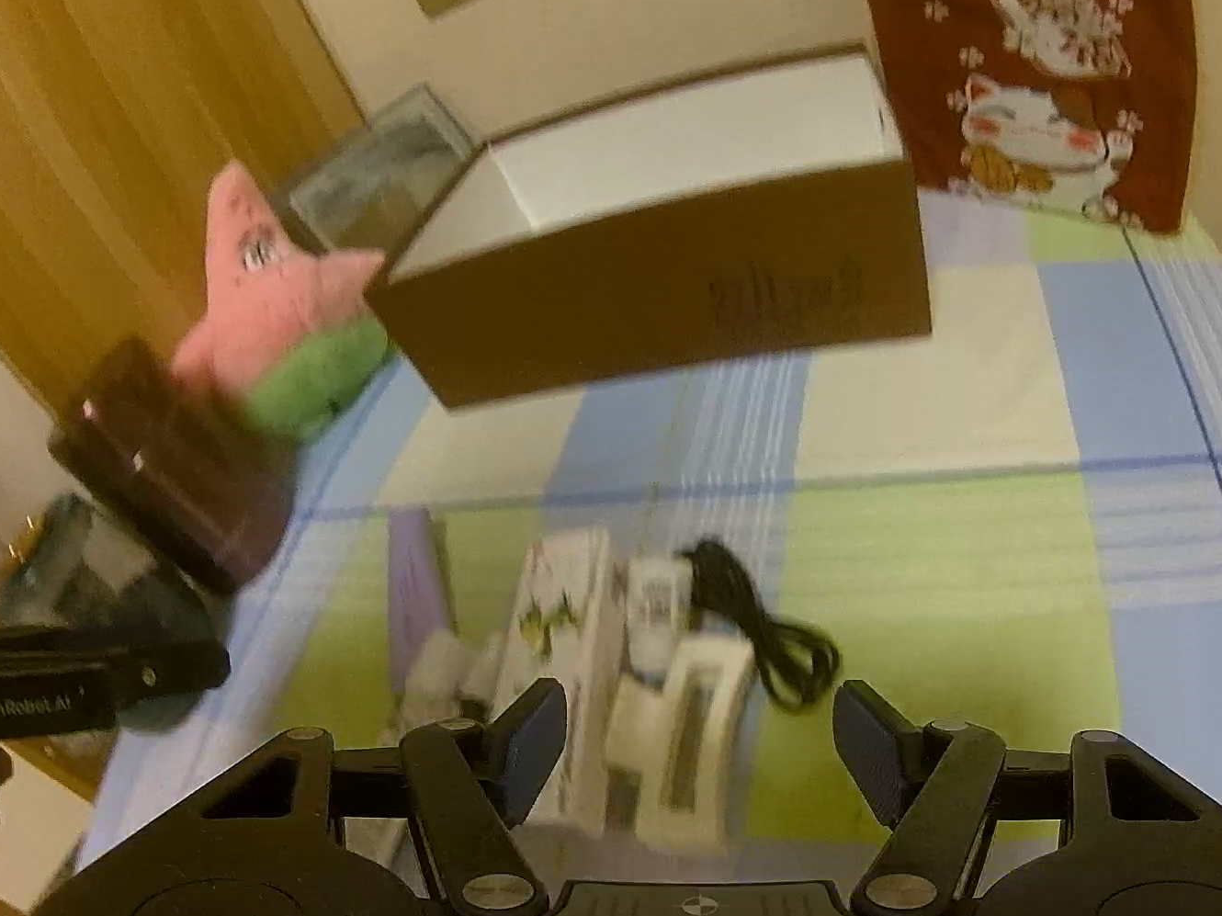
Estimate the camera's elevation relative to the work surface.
The lens's height over the work surface is 10.6 inches.
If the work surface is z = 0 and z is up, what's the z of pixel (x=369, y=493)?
Measured up from the work surface, pixel (x=369, y=493) is at 0.0 inches.
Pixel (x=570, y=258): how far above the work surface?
Relative to the work surface, the height of pixel (x=570, y=258) is 3.9 inches.
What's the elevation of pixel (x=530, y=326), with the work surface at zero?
Pixel (x=530, y=326) is 2.3 inches above the work surface.
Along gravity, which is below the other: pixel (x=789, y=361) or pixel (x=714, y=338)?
The one that's lower is pixel (x=789, y=361).
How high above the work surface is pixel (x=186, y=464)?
Pixel (x=186, y=464) is 4.2 inches above the work surface.
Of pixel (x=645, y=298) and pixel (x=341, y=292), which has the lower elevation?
The one that's lower is pixel (x=645, y=298).
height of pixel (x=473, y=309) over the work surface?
Pixel (x=473, y=309) is 3.3 inches above the work surface.
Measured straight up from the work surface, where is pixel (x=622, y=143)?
Pixel (x=622, y=143) is 3.0 inches above the work surface.
